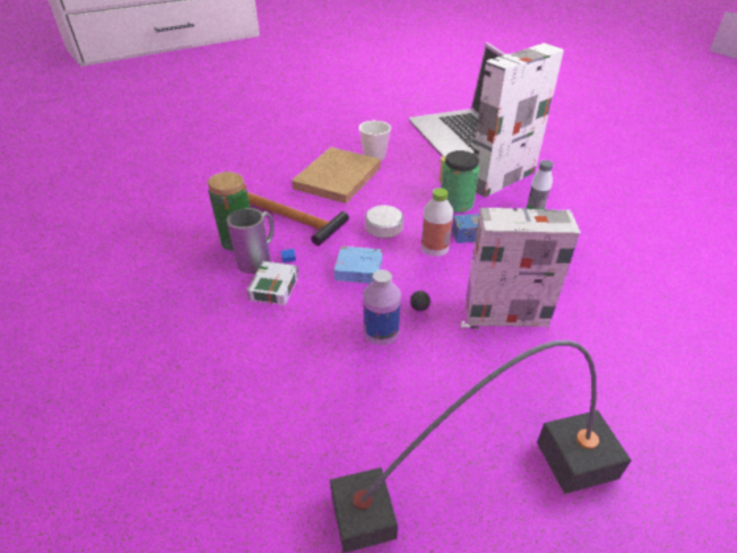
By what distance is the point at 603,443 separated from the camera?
0.70m

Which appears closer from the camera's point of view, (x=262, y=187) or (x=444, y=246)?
(x=444, y=246)

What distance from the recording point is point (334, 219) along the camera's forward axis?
116.4 centimetres

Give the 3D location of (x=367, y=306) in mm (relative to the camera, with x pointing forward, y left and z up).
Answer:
(867, 0, -50)

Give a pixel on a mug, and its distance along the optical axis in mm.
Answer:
(250, 238), 1010 mm

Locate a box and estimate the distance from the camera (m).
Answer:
(357,263), 1.043 m

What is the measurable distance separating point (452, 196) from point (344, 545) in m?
0.80

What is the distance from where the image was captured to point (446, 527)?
66.8 centimetres

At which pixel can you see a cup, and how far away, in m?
[374, 141], 1.373 m

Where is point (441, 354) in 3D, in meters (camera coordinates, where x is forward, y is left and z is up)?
(0.895, -0.128, -0.136)

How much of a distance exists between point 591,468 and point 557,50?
0.92m

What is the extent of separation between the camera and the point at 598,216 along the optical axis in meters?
1.22

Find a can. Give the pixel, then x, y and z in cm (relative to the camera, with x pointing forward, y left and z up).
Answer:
[383, 221], at (114.1, -3.4, 11.8)

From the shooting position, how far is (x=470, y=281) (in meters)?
0.94

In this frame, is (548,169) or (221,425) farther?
(548,169)

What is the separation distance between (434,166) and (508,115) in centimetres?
27.5

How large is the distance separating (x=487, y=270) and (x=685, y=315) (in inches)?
16.82

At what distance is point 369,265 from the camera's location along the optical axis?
3.410ft

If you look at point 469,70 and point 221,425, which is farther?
point 469,70

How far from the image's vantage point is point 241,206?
1054 millimetres

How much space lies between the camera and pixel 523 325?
0.94 metres
